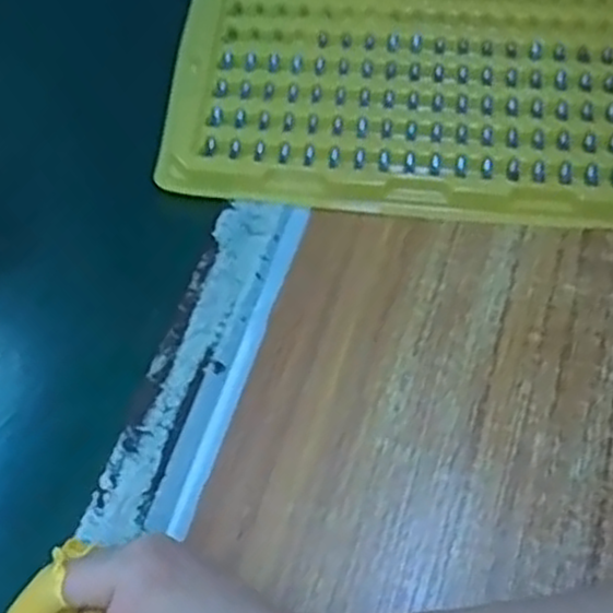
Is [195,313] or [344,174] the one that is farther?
[344,174]

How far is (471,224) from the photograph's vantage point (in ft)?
1.775

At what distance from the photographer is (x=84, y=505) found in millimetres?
430

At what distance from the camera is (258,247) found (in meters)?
0.536

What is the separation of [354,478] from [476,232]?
187mm

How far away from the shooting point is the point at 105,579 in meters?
0.332

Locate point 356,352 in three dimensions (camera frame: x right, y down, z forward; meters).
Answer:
(0.029, 0.028, 0.494)

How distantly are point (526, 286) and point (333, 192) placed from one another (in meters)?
0.135

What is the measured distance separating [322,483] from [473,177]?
23.7cm

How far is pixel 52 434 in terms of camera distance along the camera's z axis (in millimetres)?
459

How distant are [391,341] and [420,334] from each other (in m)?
0.018

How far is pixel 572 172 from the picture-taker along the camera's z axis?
56.3 centimetres

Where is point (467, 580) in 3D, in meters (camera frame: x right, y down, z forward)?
(0.083, 0.142, 0.415)

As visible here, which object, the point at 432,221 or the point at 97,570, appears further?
the point at 432,221

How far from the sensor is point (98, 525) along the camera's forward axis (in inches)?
16.64

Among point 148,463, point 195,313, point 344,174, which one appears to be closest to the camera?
point 148,463

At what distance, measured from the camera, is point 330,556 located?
418 mm

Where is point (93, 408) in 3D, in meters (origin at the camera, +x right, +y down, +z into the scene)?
(-0.125, 0.059, 0.469)

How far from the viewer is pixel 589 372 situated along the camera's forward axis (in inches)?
19.27

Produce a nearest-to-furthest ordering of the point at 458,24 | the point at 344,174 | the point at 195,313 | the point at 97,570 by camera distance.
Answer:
the point at 97,570
the point at 195,313
the point at 344,174
the point at 458,24

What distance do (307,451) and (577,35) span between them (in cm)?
40.2

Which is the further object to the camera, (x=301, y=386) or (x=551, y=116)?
(x=551, y=116)

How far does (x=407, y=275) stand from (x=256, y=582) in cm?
21.6
